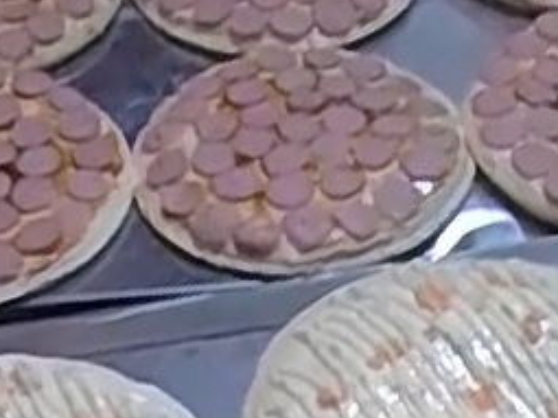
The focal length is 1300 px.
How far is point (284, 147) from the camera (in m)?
0.78
